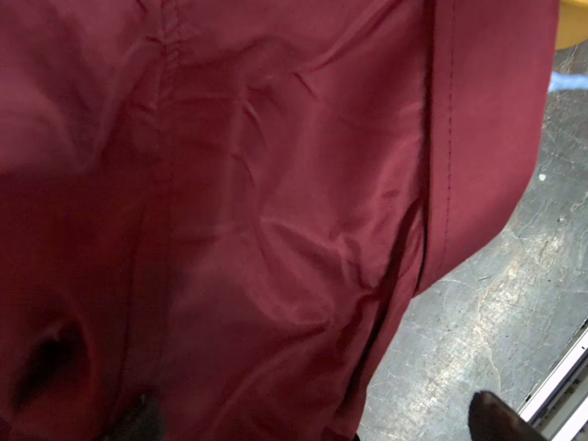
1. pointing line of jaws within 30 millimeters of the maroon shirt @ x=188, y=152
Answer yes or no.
No.
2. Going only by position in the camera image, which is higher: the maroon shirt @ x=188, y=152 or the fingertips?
The maroon shirt @ x=188, y=152.
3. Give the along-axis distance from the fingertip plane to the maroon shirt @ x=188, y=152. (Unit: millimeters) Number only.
48
